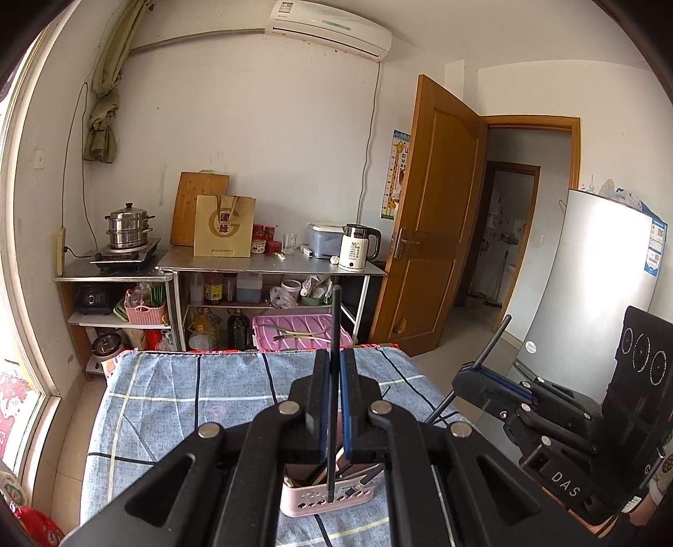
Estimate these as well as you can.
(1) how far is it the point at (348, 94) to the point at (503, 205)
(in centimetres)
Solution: 289 cm
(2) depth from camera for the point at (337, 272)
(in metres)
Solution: 1.33 m
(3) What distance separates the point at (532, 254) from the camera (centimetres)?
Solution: 218 cm
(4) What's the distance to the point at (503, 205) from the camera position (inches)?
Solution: 119 in
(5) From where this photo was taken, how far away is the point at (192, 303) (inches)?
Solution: 55 in
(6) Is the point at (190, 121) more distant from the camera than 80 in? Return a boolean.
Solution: false
